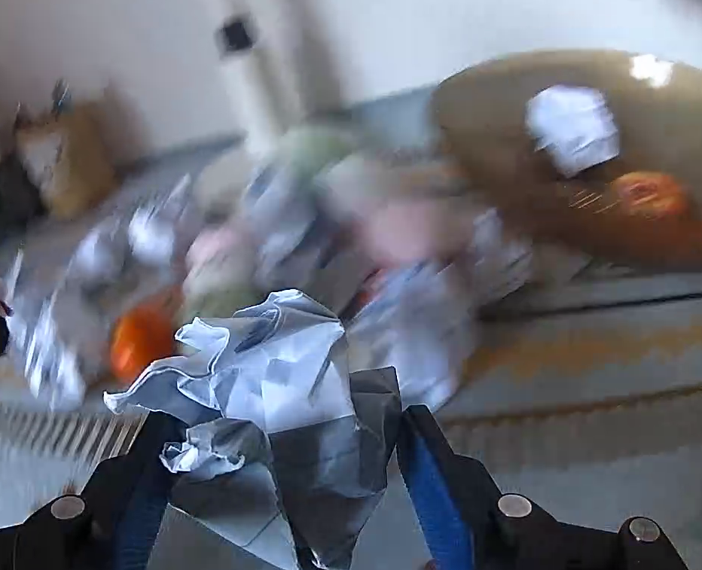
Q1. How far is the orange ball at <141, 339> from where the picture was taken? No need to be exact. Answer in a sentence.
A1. Measured from the camera, the orange ball at <141, 339> is 0.23m away.

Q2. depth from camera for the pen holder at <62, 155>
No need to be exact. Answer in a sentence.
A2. From the viewpoint of this photo, the pen holder at <62, 155> is 0.42m away.

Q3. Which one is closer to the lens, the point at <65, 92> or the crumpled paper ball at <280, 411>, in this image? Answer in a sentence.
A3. Of the point at <65, 92> and the crumpled paper ball at <280, 411>, the camera is closer to the crumpled paper ball at <280, 411>.

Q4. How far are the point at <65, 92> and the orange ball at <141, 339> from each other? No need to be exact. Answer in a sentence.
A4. The straight-line distance between the point at <65, 92> and the orange ball at <141, 339> is 0.37m.

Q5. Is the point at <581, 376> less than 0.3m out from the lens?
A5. yes

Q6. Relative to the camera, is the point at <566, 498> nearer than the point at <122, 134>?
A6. yes

